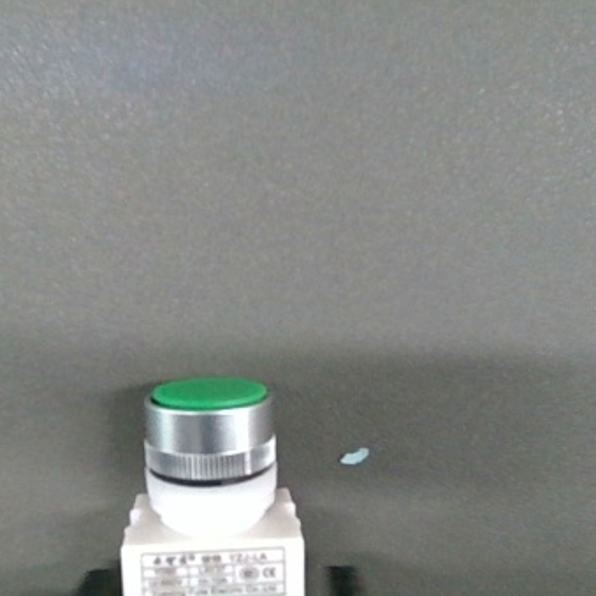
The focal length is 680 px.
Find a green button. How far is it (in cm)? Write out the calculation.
Pixel: (194, 394)
Edge pixels: (152, 394), (266, 394)
Span in pixels = 266 - 152 = 114 px
Physical span ≈ 2.4 cm
Depth = focal length * physical span / span in pixels = 680 * 2.4 / 114 = 14.3 cm
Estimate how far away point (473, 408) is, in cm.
16.4
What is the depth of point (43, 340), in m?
0.152
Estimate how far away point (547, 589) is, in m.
0.175
